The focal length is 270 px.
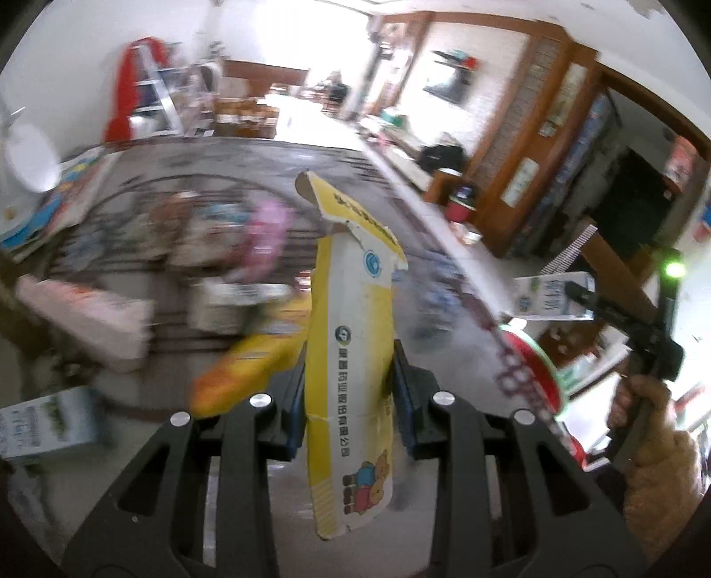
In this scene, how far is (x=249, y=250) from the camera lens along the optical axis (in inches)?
12.12

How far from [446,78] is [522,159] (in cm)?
154.6

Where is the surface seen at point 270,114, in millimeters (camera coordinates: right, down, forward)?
(-380, -752, 1046)

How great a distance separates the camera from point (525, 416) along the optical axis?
0.202 ft

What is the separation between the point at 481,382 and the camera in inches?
12.19

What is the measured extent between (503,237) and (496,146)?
0.89m

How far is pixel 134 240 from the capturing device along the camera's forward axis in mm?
285

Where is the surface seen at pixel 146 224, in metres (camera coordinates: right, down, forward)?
(-0.255, -0.067, 0.262)

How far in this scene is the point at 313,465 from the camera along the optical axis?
77 millimetres

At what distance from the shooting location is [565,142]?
1573mm

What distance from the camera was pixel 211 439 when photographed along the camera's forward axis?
61 mm

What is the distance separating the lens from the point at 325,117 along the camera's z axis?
4188 mm

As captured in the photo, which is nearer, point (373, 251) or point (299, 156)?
point (373, 251)

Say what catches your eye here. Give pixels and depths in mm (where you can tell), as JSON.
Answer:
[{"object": "torn yellow-and-white carton", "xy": [351, 356], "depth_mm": 91}, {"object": "pale pink box", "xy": [85, 320]}]

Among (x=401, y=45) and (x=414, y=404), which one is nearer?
(x=414, y=404)

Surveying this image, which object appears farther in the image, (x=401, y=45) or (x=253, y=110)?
(x=401, y=45)

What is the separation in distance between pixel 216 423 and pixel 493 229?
2.73 meters

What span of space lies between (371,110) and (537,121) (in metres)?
3.08
